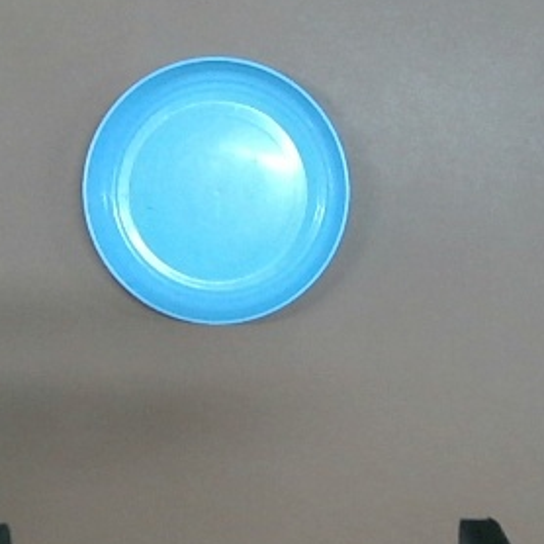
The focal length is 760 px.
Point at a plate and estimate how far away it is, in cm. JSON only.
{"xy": [214, 182], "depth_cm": 57.6}
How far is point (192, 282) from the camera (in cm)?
57.9
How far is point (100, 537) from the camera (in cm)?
60.7
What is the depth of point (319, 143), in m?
0.575
